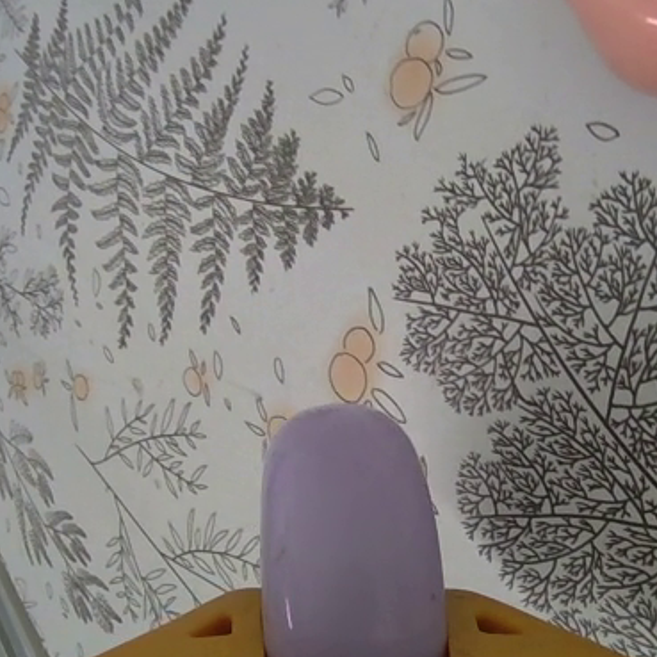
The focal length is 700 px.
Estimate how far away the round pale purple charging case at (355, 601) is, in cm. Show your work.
True size ≈ 1.9 cm
Opposite edges: (263, 606), (446, 598)
Size in the image = √((446 − 263)² + (606 − 598)²) = 183 px
Depth = focal length × true size / size in the image = 700 × 1.9 / 183 = 7.3 cm
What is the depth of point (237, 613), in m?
0.08
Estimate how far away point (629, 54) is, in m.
0.10
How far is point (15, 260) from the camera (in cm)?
24.4
